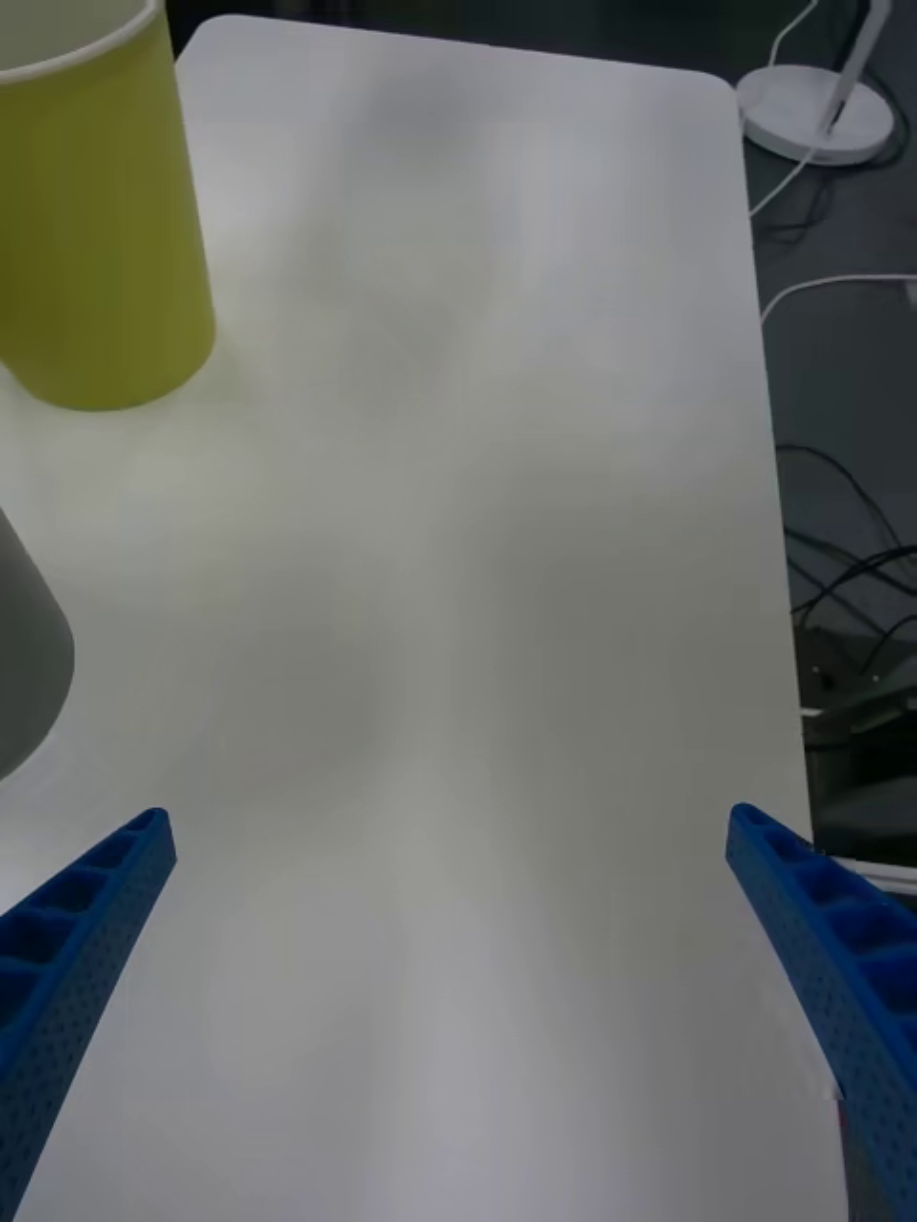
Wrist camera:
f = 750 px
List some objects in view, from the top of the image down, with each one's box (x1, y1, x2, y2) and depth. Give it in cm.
1. yellow-green cup: [0, 0, 214, 409]; 46.9 cm
2. white lamp stand: [737, 0, 894, 166]; 208.7 cm
3. black cable: [776, 443, 904, 548]; 146.4 cm
4. black cable: [783, 527, 917, 598]; 142.0 cm

